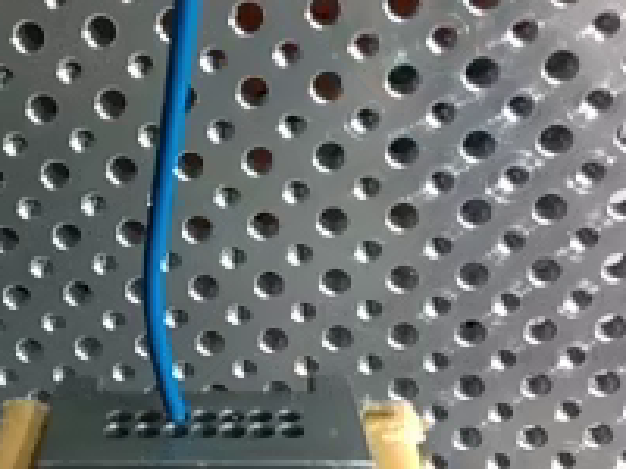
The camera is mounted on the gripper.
- Find the distance between the connector at [201, 448] and the camera.
A) 5.1 cm
B) 10.8 cm
- B)
- Which is at a greater distance from the camera, the point at [342, 458] or the point at [70, 286]?
A) the point at [70, 286]
B) the point at [342, 458]
- A)
- how far away is the point at [471, 117] from the camera in this shot
A) 16.9 cm
B) 26.5 cm
- B)
- Distance from the point at [70, 286] to the connector at [201, 448]?
A) 27.0 cm
B) 54.3 cm
C) 19.1 cm
D) 38.3 cm
- C)
- what is distance of the point at [420, 123] to the camera
A) 26.6 cm
B) 15.0 cm
C) 8.4 cm
- A)
- Distance between the point at [92, 292] and the point at [342, 458] please
A) 30.1 cm
B) 19.4 cm
- B)
